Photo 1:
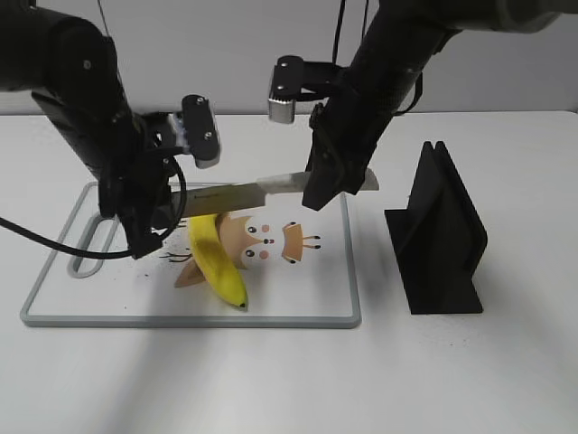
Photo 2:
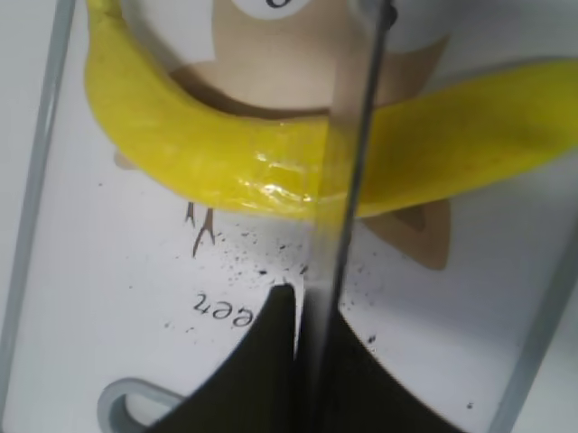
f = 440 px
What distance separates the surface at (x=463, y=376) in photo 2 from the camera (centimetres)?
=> 17.4 cm
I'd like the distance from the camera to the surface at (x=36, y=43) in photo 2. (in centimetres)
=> 18.8 cm
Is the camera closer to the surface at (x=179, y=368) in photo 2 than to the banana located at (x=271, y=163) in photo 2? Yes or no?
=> No
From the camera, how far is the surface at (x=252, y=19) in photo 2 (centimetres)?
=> 16.6 cm
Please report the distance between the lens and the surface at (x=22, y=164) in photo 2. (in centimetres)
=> 19.8 cm
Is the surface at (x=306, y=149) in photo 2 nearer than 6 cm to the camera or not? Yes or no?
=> No
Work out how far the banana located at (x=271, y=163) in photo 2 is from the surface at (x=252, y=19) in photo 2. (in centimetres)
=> 6.1 cm
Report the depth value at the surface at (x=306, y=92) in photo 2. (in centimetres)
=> 16.6 cm
